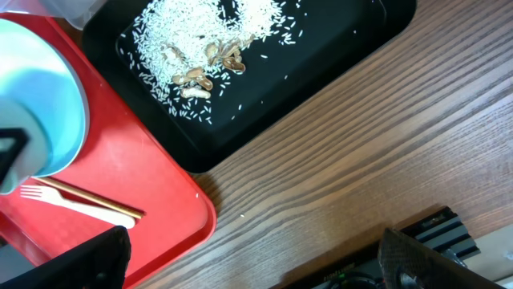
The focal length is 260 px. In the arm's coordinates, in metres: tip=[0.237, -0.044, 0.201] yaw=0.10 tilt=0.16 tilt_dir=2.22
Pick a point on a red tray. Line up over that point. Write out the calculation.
Red tray: pixel (123, 168)
Going straight down, the gripper lands at: (269, 129)
Gap right in the image ≈ -0.190 m
Gap up in the image ≈ -0.067 m
Image right, in the arm's axes = (cos(yaw), sin(yaw)) = (cos(0.10), sin(0.10)) = (0.995, 0.100)
Image up, in the arm's axes = (-sin(yaw), cos(yaw)) = (-0.100, 0.995)
Move = gap right × image right + gap up × image up = -0.190 × (0.995, 0.100) + (-0.067) × (-0.100, 0.995) = (-0.182, -0.086) m
Target = tip + move = (0.237, -0.044) + (-0.182, -0.086) = (0.055, -0.130) m
Length of the move = √((-0.182)² + (-0.086)²) = 0.201 m
Lined up already (within 0.02 m)? 0.201 ≥ 0.02, so no
